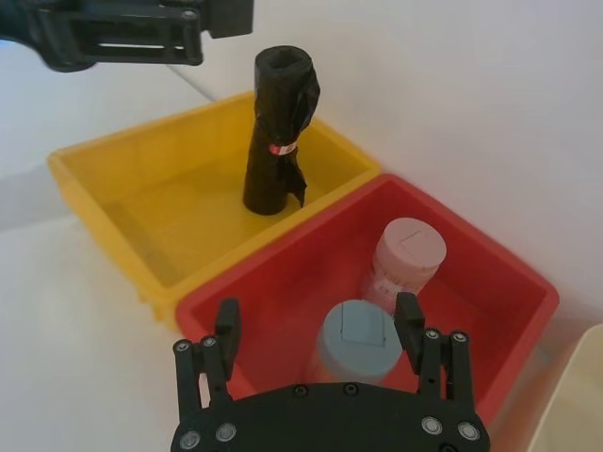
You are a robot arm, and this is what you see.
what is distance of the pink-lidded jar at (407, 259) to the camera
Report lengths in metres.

0.268 metres

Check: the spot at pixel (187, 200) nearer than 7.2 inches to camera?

nope

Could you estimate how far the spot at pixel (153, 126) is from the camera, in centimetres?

34.1 centimetres

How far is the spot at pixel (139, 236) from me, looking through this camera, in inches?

13.4 inches

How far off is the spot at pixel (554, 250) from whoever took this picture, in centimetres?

29.1 centimetres

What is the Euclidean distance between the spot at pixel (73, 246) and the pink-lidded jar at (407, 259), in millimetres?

283 millimetres

